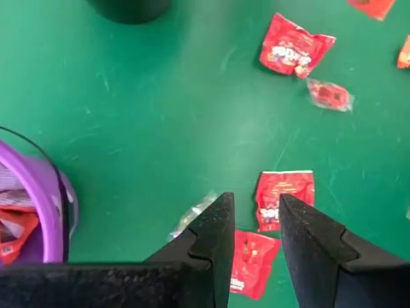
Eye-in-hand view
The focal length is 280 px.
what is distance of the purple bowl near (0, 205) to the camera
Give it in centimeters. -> 29 cm
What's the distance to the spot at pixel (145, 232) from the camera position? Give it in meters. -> 0.33 m
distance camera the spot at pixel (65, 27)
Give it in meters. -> 0.32 m
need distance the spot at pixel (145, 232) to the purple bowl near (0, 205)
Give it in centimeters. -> 14 cm
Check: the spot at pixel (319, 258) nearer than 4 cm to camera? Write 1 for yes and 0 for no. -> 0
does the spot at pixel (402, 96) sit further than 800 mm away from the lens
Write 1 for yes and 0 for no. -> 0
